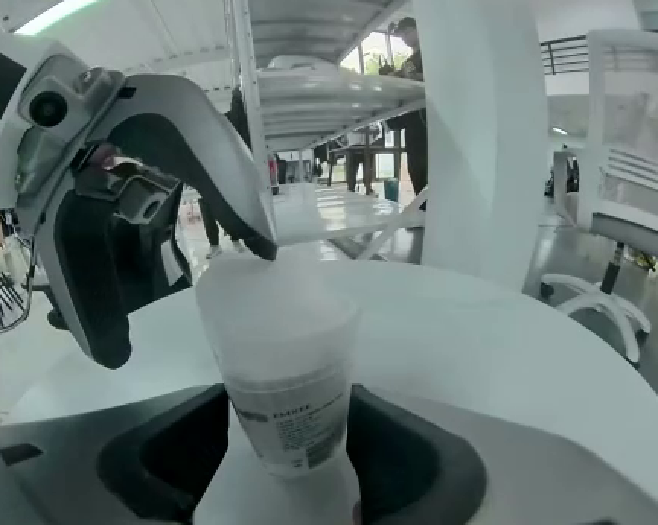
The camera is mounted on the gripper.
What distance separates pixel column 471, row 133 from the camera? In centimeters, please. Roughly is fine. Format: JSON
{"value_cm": 44}
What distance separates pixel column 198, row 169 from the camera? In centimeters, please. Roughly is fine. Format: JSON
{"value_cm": 8}
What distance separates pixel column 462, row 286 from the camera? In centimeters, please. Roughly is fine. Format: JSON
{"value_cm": 24}
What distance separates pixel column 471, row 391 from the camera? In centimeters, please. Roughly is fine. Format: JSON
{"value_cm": 13}
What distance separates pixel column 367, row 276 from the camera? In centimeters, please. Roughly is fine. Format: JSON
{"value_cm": 26}
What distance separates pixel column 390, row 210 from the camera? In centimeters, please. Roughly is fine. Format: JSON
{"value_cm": 87}
